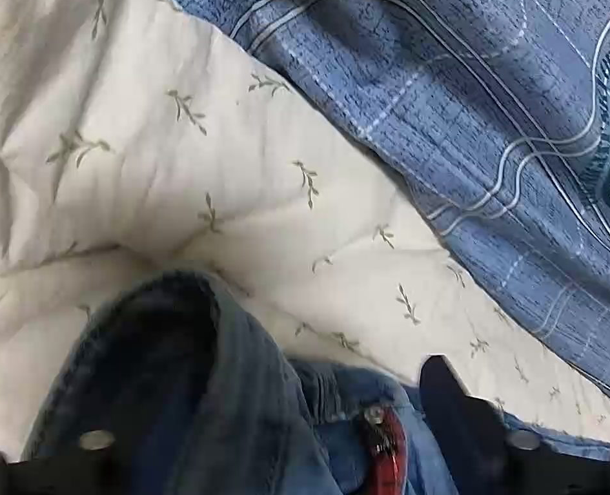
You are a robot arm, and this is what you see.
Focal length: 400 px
the spot at pixel (305,15) distance from lens (centimetres) ... 16.1
the spot at pixel (501,161) range from camera (centimetres) ... 19.7
camera depth of the spot at pixel (529,271) (centimetres) ... 25.5
farther from camera (the spot at pixel (177,36) vs the spot at pixel (66,48)) ... spot at pixel (177,36)
the spot at pixel (173,295) camera depth (centimetres) ... 14.2
estimated depth of the spot at pixel (467,29) (centimetres) ... 14.1
